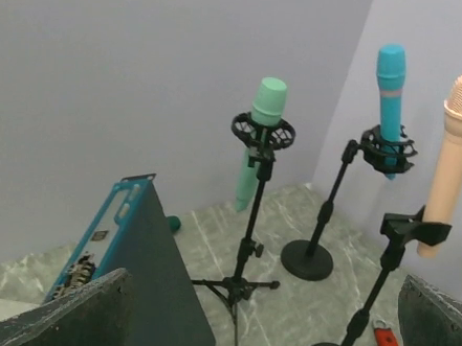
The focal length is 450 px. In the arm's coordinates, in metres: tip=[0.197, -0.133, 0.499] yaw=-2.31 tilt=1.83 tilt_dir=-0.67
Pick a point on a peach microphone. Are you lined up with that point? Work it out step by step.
Peach microphone: pixel (460, 152)
Where the gripper would land if lowered vertically: below the picture
Offset right in the picture ≈ 0.211 m
Offset up in the picture ≈ 0.326 m
Picture right, in the arm's axes = (cos(yaw), sin(yaw)) = (cos(-2.31), sin(-2.31)) = (-0.674, -0.739)
Picture up, in the arm's axes = (-sin(yaw), cos(yaw)) = (0.739, -0.674)
Move = offset right × picture right + offset up × picture up = 0.211 × (-0.674, -0.739) + 0.326 × (0.739, -0.674) = (0.099, -0.376) m
Goal = tip + move = (0.197, -0.133) + (0.099, -0.376) = (0.296, -0.509) m
Length of the move = √(0.099² + (-0.376)²) = 0.389 m
Lined up (within 0.02 m)? 0.389 ≥ 0.02, so no
